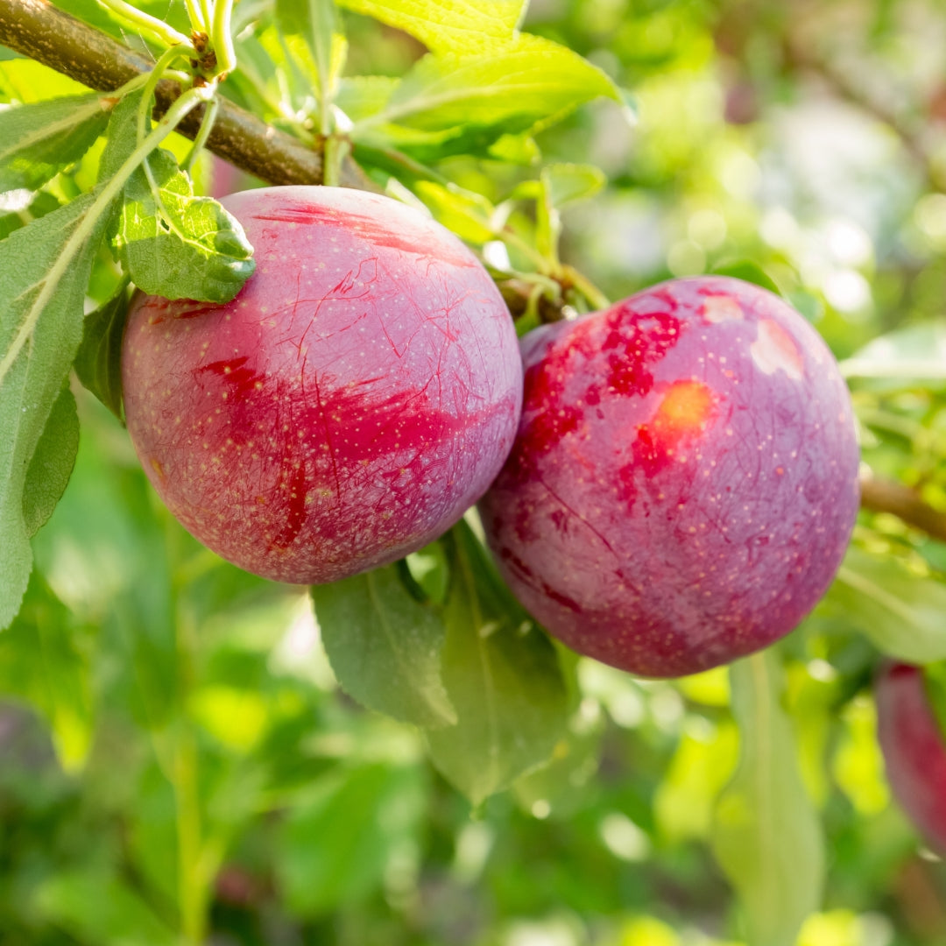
* **the plum at (x=676, y=477) distance to camera:** 17.0 cm
* **nearest to cam (the serrated leaf at (x=495, y=681)|the red plum at (x=327, y=388)):** the red plum
* **dist the serrated leaf at (x=495, y=681) to the spot at pixel (x=352, y=337):** 7.5 cm
* **distance from camera to the spot at pixel (x=369, y=250):** 15.5 cm
* **the spot at pixel (x=200, y=234) depth (from camera):** 14.6 cm
* **estimated depth of the spot at pixel (x=490, y=340):** 16.2 cm
* **dist the plum at (x=676, y=477) to the red plum at (x=327, y=388):** 4.7 cm
* **depth to the spot at pixel (x=352, y=337):** 15.1 cm
